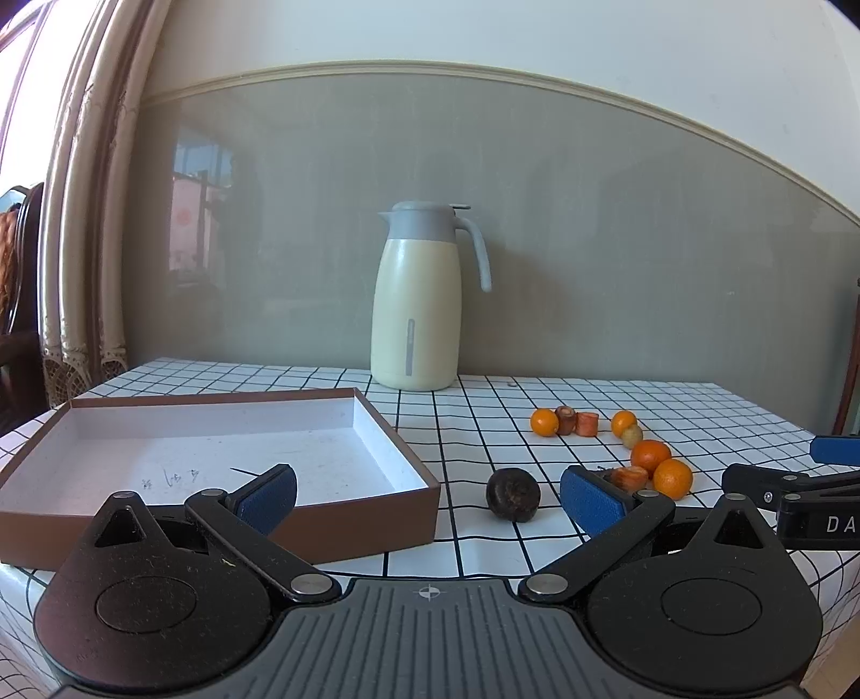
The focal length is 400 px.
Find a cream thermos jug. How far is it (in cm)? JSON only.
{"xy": [425, 295], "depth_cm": 55.4}
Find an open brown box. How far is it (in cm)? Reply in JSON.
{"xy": [215, 446], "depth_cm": 35.4}
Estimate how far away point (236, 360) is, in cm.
69.3
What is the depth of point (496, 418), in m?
0.506
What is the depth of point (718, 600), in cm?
4.7
